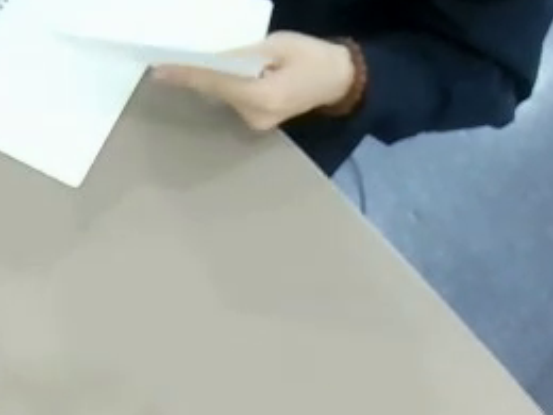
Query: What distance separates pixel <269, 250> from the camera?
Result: Approximately 60.4 cm
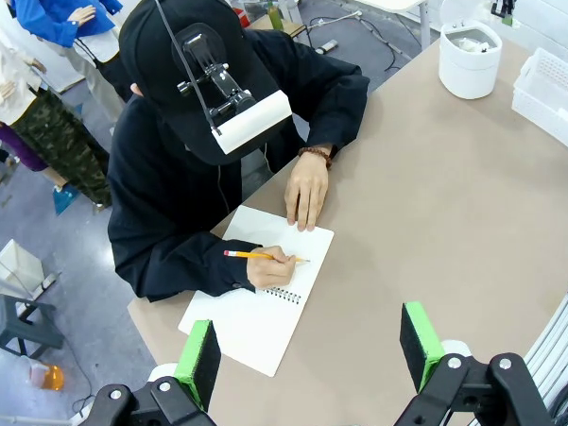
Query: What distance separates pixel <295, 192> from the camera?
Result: Approximately 62.8 cm
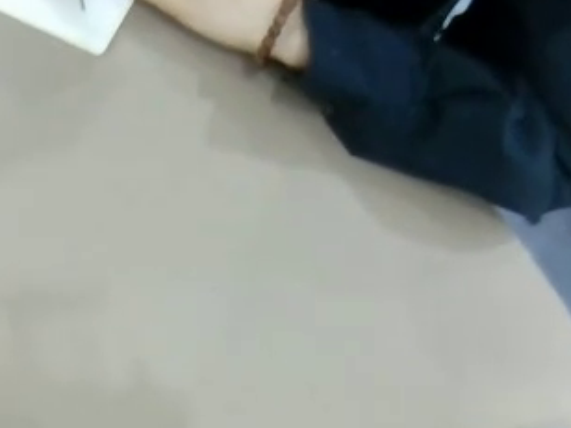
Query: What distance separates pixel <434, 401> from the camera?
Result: Approximately 45.6 cm
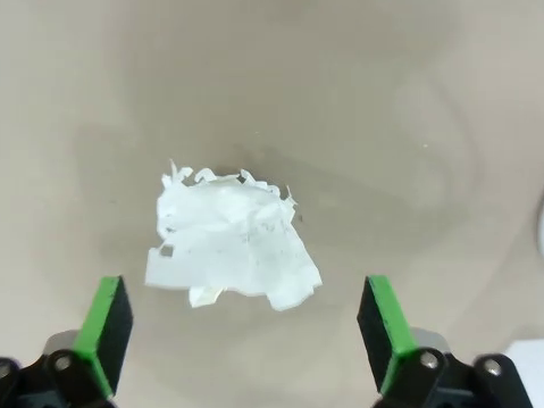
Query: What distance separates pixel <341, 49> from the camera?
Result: Approximately 14.9 cm
